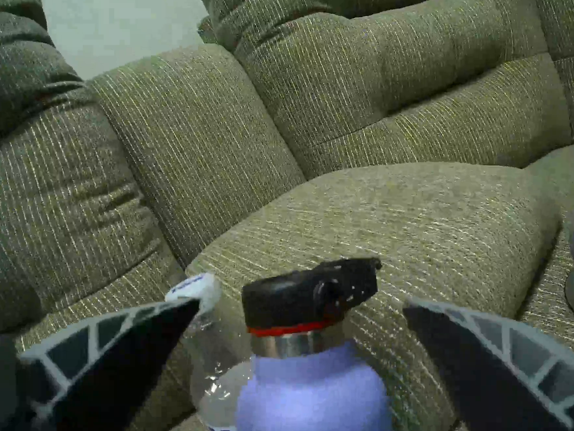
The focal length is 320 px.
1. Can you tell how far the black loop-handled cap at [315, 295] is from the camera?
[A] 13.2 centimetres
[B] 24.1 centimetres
A
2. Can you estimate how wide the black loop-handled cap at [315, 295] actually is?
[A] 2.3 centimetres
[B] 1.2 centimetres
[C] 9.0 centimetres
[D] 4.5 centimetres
A
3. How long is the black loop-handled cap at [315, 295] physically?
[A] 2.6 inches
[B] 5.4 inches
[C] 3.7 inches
A
